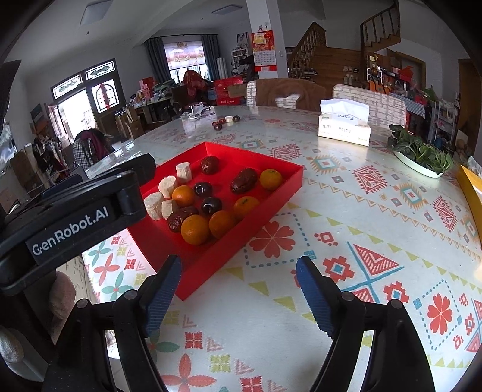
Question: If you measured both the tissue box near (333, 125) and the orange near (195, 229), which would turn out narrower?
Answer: the orange

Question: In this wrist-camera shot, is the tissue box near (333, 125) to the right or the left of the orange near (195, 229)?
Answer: right

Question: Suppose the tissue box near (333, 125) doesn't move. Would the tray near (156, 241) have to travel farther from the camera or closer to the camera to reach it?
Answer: farther

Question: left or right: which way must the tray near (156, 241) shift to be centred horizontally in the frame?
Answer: right

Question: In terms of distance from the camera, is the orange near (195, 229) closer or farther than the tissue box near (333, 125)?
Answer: closer

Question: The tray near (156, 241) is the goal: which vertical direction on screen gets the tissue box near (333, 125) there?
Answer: down

